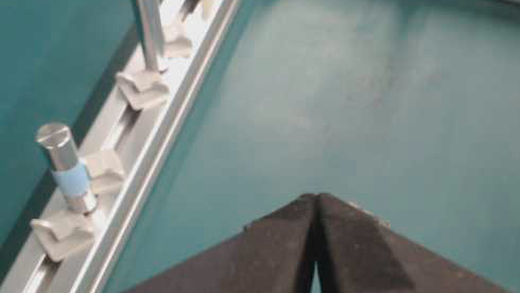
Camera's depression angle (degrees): 56
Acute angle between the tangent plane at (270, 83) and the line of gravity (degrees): 90
